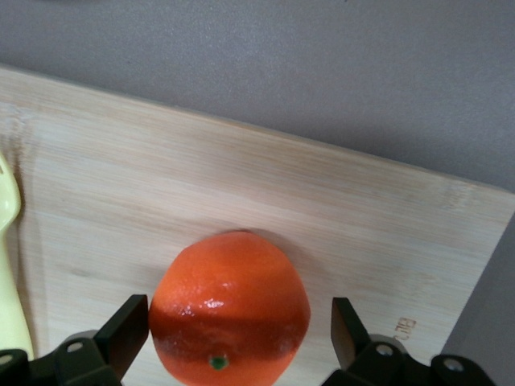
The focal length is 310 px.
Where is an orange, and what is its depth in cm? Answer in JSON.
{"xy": [229, 314], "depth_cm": 12.4}
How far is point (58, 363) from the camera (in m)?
0.098
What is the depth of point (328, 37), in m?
0.153
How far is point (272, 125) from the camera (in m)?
0.166
